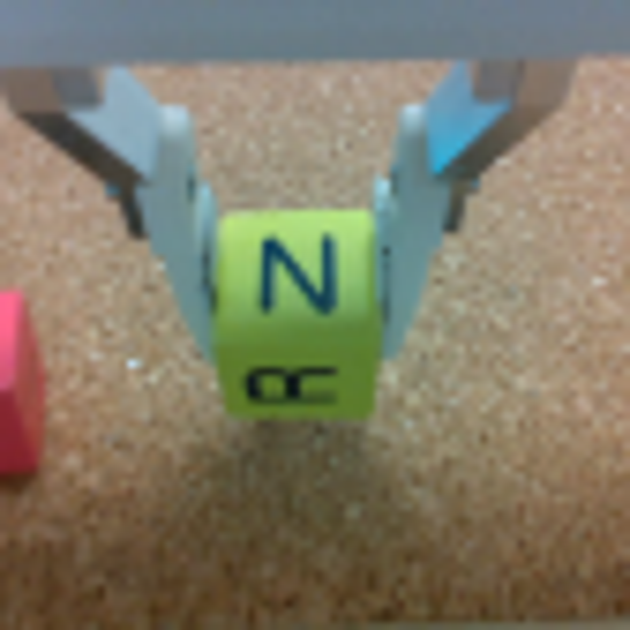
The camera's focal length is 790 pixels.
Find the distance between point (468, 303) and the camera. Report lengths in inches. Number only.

10.6

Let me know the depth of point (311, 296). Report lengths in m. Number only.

0.191

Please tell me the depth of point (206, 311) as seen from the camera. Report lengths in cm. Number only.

19.8

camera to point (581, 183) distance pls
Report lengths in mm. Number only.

322

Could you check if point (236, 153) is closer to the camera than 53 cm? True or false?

True.

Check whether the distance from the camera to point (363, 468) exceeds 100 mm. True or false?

True.

